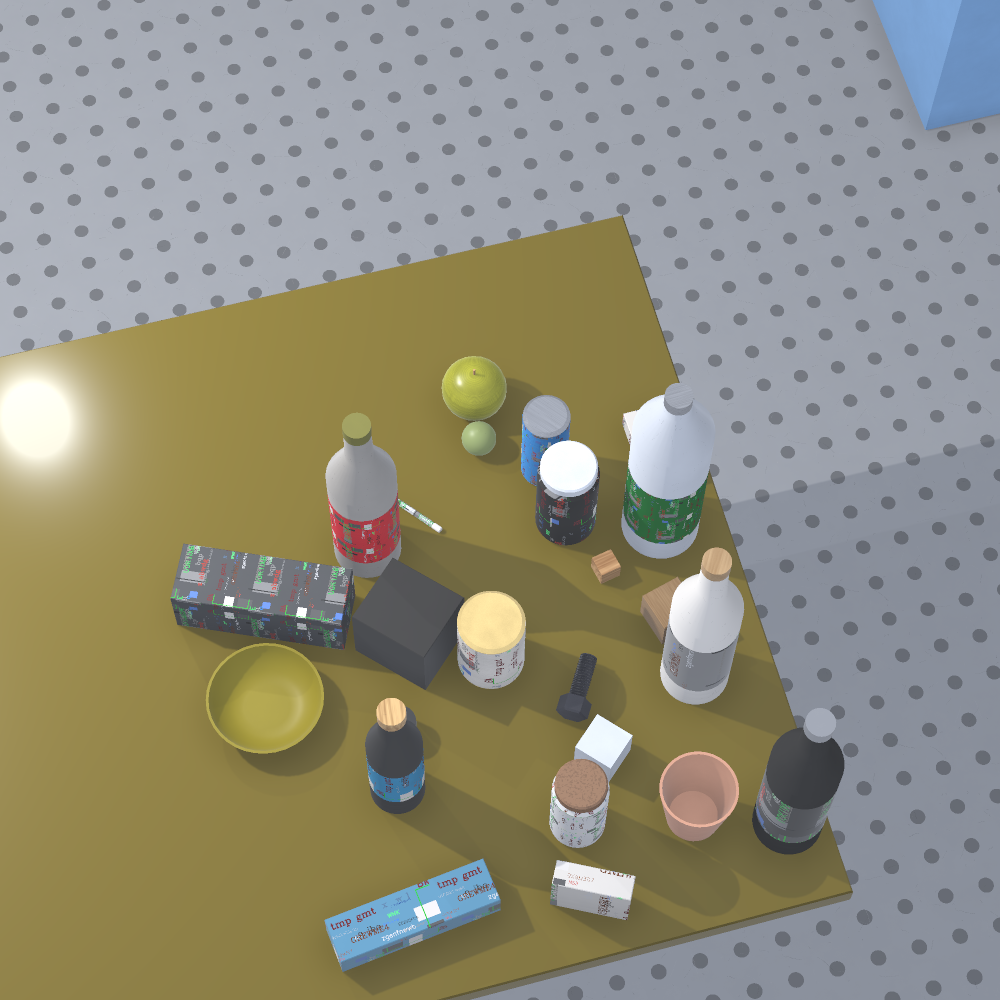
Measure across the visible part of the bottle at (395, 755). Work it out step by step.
Actual span: about 5.9 cm
Edge pixels: (366, 758), (423, 753)
Apparent span = sqrt((423 - 366)^2 + (758 - 753)^2) = 57 px
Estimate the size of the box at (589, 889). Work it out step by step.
Actual span: about 8.3 cm
Edge pixels: (552, 881), (630, 898)
Apparent span = sqrt((630 - 552)^2 + (898 - 881)^2) = 80 px
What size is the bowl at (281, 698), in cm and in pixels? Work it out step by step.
Actual span: about 12.8 cm
Edge pixels: (206, 698), (323, 698)
Apparent span = 323 - 206 = 117 px
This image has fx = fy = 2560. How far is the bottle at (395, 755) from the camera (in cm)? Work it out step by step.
Depth = focal length * actual span / apparent span = 2560 * 5.9 / 57 = 265.0 cm
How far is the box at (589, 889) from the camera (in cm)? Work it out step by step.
Depth = focal length * actual span / apparent span = 2560 * 8.3 / 80 = 265.6 cm
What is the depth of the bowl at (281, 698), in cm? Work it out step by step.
Depth = focal length * actual span / apparent span = 2560 * 12.8 / 117 = 280.1 cm
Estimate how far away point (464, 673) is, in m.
2.824
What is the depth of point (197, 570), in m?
2.809
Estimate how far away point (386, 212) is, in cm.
382.5
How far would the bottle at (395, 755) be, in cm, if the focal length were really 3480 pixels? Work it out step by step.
Depth = focal length * actual span / apparent span = 3480 * 5.9 / 57 = 360.2 cm
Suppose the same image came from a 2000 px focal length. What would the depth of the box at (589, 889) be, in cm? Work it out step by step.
Depth = focal length * actual span / apparent span = 2000 * 8.3 / 80 = 207.5 cm
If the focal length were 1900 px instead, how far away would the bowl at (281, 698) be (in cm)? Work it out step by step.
Depth = focal length * actual span / apparent span = 1900 * 12.8 / 117 = 207.9 cm
